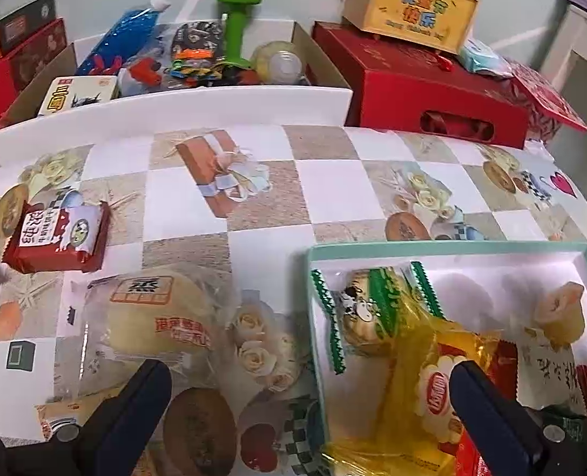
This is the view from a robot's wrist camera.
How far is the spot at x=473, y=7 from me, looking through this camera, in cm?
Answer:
about 40.7 cm
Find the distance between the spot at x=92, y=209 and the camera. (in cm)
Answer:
about 19.4 cm
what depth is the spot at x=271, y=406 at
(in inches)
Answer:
about 6.3 in
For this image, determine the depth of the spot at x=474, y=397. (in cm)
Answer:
about 8.1 cm
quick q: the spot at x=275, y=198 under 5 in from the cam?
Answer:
nope
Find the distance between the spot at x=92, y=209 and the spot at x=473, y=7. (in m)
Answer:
about 0.620 m
